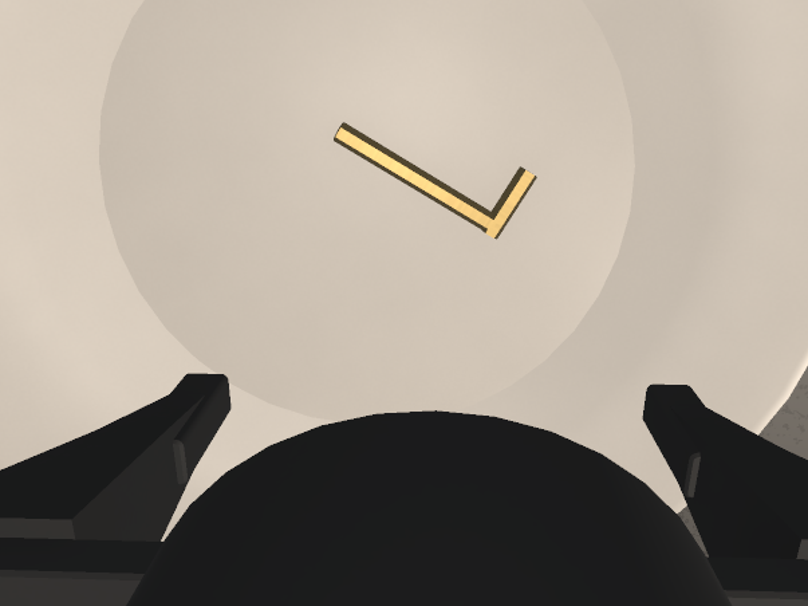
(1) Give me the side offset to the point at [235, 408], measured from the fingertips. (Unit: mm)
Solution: 59 millimetres left
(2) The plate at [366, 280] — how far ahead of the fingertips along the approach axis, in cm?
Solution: 5.7 centimetres
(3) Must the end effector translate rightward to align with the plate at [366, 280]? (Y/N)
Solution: N
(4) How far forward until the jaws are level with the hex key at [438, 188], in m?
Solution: 0.054 metres
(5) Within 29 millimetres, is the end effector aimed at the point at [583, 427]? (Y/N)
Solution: N
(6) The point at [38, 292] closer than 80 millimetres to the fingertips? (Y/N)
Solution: N
